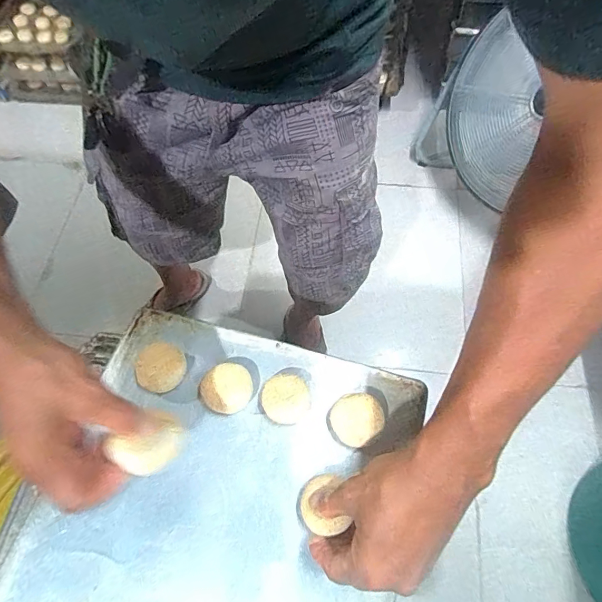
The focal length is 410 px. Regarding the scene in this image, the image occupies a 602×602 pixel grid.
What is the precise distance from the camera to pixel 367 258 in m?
0.63

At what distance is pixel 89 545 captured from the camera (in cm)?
36.3

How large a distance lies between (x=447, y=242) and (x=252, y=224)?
1.827 ft

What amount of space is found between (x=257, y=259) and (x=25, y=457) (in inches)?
36.51

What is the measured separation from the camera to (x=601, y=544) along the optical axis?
2.564 ft

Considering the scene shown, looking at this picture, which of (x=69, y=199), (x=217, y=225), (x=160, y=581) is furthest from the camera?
(x=69, y=199)

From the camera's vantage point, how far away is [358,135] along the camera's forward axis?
475 millimetres

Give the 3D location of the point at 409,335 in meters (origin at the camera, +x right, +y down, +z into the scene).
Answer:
(0.281, 0.089, 1.053)

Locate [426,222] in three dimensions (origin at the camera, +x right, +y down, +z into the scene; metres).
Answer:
(0.360, -0.227, 1.174)

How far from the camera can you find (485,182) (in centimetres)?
105.9

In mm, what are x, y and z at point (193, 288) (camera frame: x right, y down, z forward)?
(-273, -33, 1036)

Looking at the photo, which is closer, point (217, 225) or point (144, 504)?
point (144, 504)

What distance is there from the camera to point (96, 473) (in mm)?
293

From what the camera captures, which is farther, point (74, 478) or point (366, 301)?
point (366, 301)

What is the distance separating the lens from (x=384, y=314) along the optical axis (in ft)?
3.53

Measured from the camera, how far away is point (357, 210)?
0.54m

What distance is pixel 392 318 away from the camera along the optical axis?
1072 millimetres

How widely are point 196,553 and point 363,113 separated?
18.90 inches

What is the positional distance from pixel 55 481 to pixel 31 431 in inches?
1.44

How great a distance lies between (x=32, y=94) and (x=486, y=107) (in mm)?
1468

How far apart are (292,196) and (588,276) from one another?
0.37 m

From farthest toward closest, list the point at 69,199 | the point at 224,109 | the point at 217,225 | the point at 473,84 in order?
the point at 69,199 → the point at 473,84 → the point at 217,225 → the point at 224,109

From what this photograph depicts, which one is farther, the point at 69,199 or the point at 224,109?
the point at 69,199
